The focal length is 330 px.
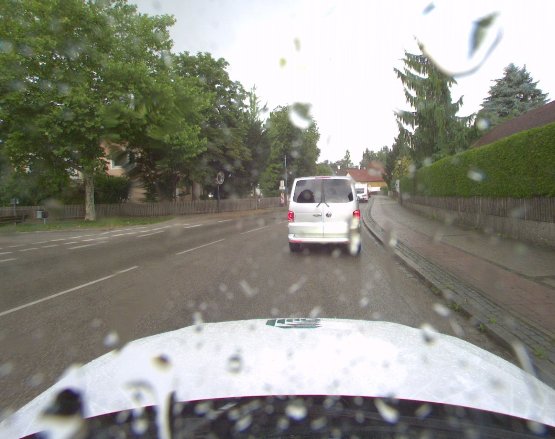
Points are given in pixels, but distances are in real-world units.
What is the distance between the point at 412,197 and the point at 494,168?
13336 mm

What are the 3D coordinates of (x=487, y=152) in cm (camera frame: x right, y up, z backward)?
(636, 201, -975)

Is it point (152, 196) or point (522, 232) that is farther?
point (152, 196)

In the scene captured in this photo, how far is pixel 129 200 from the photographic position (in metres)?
25.1

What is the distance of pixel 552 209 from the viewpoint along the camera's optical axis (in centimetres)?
706

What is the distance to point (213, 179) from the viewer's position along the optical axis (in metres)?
25.4

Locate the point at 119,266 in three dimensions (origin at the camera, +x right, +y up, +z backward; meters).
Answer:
(-3.49, -0.99, -7.61)

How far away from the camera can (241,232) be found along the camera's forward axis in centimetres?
1354

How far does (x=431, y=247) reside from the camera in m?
8.17

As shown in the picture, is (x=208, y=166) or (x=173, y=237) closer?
(x=173, y=237)

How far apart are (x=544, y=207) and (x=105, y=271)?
9.71 m

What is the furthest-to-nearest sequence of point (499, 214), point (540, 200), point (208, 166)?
point (208, 166)
point (499, 214)
point (540, 200)

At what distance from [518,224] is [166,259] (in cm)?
885

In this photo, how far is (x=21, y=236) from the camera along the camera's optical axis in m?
14.6

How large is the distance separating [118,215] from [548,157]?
2403cm

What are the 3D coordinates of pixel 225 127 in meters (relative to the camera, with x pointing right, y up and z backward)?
(-3.92, 6.92, -24.89)

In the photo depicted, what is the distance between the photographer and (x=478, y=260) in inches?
250

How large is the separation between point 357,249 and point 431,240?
2632 millimetres

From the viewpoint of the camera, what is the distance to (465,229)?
10716 mm

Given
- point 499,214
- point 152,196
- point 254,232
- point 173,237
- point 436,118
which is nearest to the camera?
point 499,214

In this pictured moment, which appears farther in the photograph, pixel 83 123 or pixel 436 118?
pixel 436 118

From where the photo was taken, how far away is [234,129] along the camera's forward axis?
75.2 ft

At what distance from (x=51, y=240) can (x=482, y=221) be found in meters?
14.8
